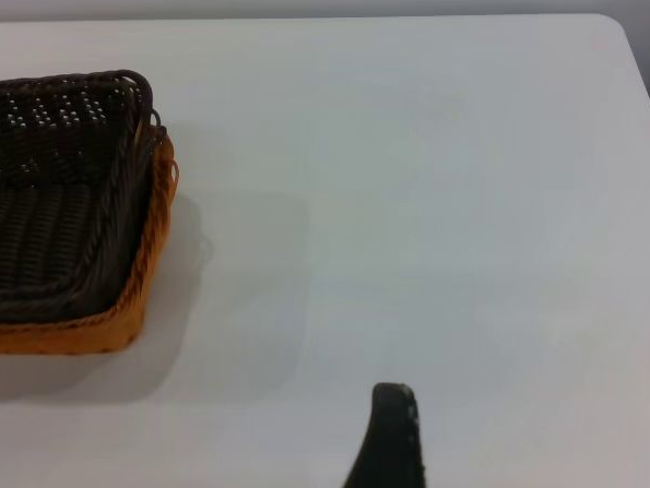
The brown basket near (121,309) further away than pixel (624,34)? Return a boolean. false
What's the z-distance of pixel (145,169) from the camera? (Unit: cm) 46.8 cm
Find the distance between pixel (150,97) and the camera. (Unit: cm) 49.0 cm
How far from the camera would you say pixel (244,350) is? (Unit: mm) 514 mm
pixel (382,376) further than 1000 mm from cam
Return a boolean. false
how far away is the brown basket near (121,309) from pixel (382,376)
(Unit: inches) 7.7 in
